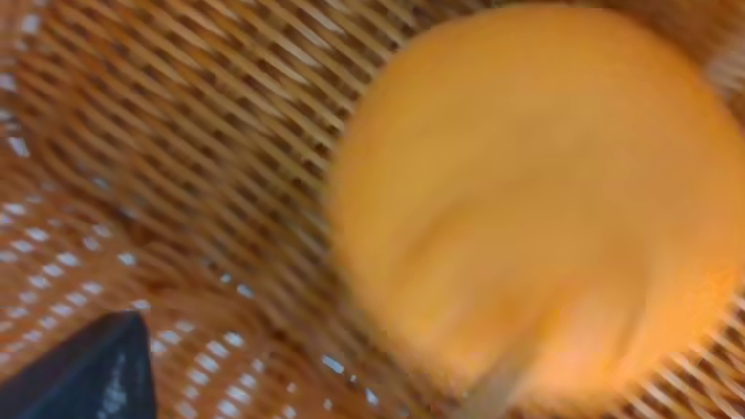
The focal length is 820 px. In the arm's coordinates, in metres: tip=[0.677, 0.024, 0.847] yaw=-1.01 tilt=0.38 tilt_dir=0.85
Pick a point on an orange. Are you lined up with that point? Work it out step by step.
Orange: at (545, 191)
Spot straight below the gripper: (473, 253)
Error right in the picture: about 0.016 m
Error up in the picture: about 0.023 m
Picture right, in the arm's axes = (cos(yaw), sin(yaw)) = (cos(-1.01), sin(-1.01)) = (0.532, -0.847)
Picture up, in the arm's axes = (-sin(yaw), cos(yaw)) = (0.847, 0.532)
Move = error right * picture right + error up * picture up = 0.016 * (0.532, -0.847) + 0.023 * (0.847, 0.532) = (0.028, -0.001) m
New position = tip + move = (0.677, 0.024) + (0.028, -0.001) = (0.705, 0.023) m
Distance to move = sqrt(0.028^2 + (-0.001)^2) = 0.028 m
Lined up (within 0.02 m)? 0.028 >= 0.02, so no
